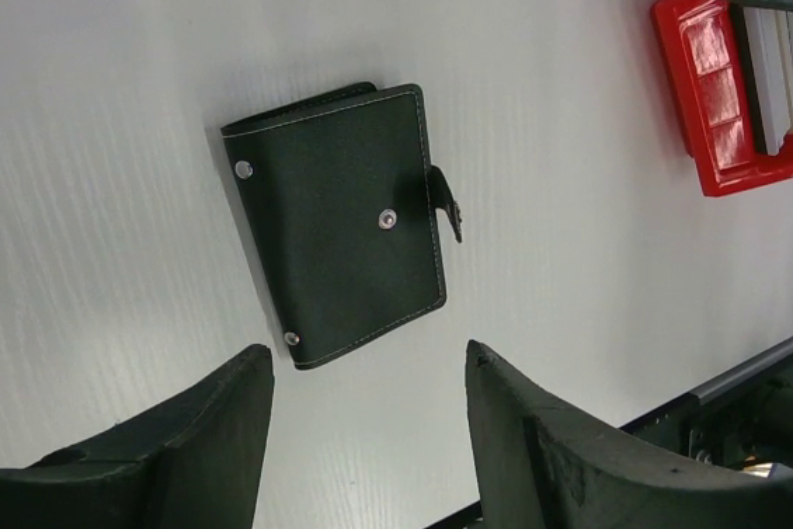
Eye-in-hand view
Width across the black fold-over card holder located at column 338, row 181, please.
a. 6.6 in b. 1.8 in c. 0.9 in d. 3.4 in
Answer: d
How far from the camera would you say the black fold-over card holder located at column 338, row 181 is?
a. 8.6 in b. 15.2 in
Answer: a
